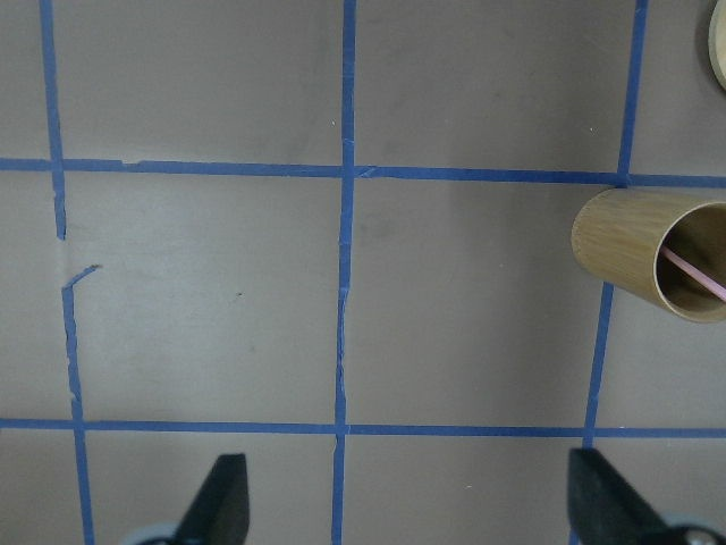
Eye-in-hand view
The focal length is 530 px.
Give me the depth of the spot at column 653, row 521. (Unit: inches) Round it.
The camera is 4 in from the spot at column 653, row 521.

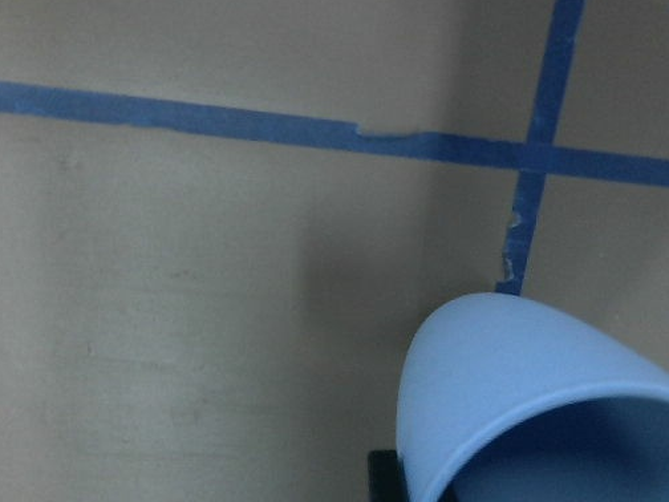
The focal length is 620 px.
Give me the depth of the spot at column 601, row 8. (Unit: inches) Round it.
The camera is 8 in from the spot at column 601, row 8.

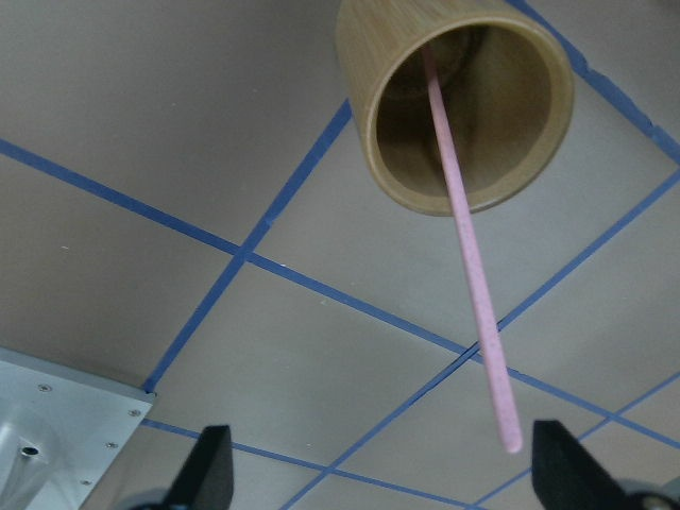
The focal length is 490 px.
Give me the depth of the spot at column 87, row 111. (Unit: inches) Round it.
The camera is 12 in from the spot at column 87, row 111.

